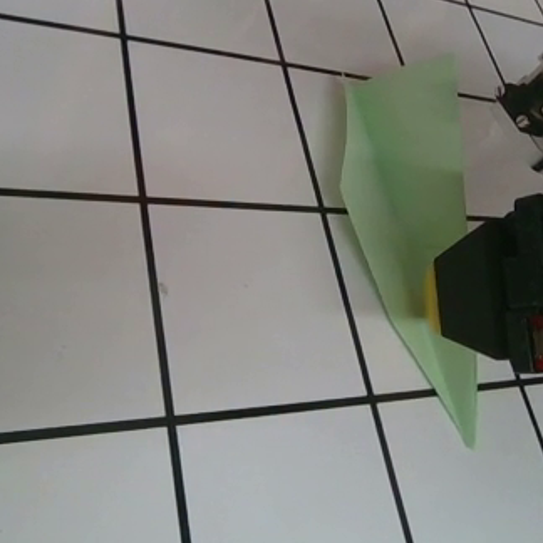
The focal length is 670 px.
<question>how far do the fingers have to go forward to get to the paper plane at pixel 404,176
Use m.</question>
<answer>The paper plane at pixel 404,176: 0.290 m.</answer>
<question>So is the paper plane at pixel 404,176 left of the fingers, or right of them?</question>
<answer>Pretty sure it's right.</answer>
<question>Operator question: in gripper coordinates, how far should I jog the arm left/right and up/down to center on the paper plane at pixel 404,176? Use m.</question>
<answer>It's 0.088 m right and 0.098 m down.</answer>
